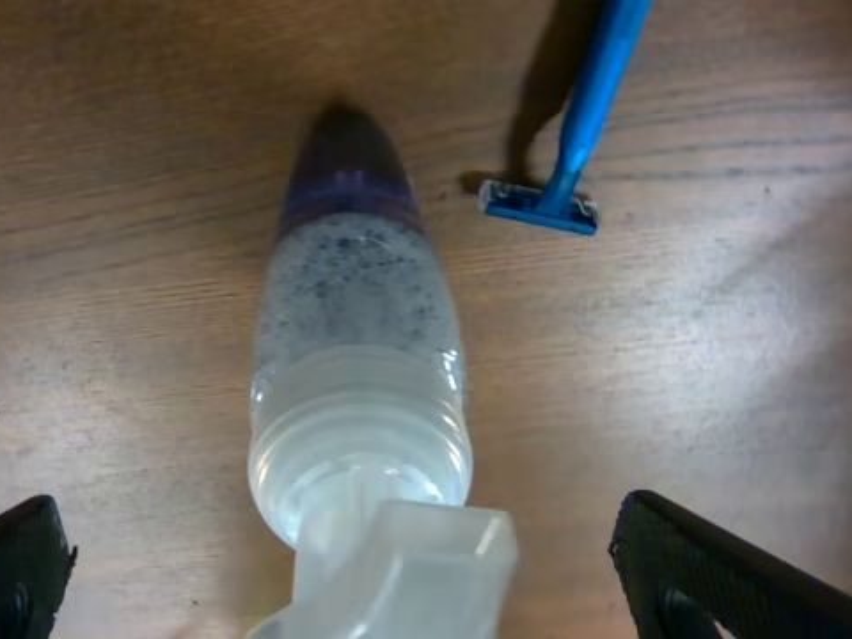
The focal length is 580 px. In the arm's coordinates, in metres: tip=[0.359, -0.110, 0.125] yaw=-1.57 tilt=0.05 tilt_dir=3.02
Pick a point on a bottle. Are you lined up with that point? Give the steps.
Bottle: pixel (355, 338)
Going straight down, the gripper lands at: (341, 524)
Offset right in the picture ≈ 0.001 m
Offset up in the picture ≈ 0.021 m
Picture right, in the arm's axes = (cos(yaw), sin(yaw)) = (cos(-1.57), sin(-1.57)) = (0.001, -1.000)
Picture up, in the arm's axes = (-sin(yaw), cos(yaw)) = (1.000, 0.001)
Move = offset right * picture right + offset up * picture up = 0.001 * (0.001, -1.000) + 0.021 * (1.000, 0.001) = (0.021, -0.001) m
Goal = tip + move = (0.359, -0.110) + (0.021, -0.001) = (0.380, -0.111) m
Distance to move = sqrt(0.021^2 + (-0.001)^2) = 0.021 m
Lined up (within 0.02 m)? 0.021 >= 0.02, so no
